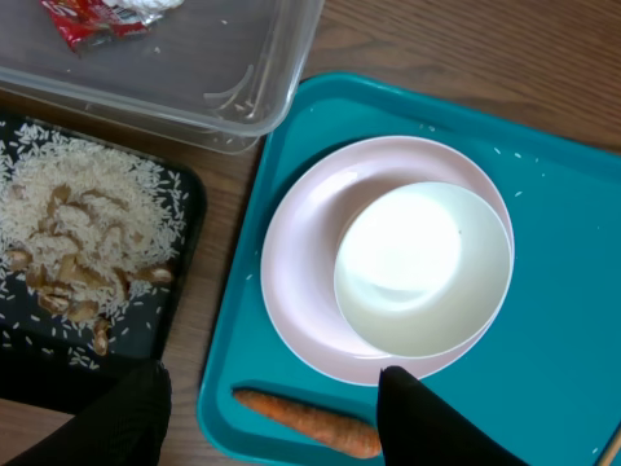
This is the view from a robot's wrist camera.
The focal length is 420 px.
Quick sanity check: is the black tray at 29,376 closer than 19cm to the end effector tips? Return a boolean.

False

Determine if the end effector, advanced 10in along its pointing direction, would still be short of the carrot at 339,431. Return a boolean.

False

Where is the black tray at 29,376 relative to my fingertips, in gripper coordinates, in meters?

It's 0.185m left, 0.162m down and 0.163m forward in the gripper's frame.

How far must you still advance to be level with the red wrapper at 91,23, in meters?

Approximately 0.188m.

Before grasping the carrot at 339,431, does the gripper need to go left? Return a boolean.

False

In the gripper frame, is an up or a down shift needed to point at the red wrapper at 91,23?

It's up in the gripper's frame.

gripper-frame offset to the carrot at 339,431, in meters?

The hand-frame displacement from the fingertips to the carrot at 339,431 is 0.050m right, 0.209m down and 0.154m forward.

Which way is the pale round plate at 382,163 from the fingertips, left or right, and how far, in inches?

About 2.9in right, I think.

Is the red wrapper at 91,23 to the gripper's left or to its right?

Pretty sure it's left.

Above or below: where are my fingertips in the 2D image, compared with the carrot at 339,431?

The fingertips appear above the carrot at 339,431 in the 2D image.

